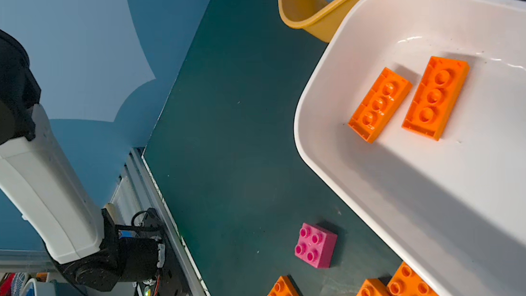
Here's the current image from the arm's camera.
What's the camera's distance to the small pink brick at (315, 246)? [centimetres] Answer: 31.3 centimetres
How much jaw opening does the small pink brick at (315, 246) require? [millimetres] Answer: 36 millimetres
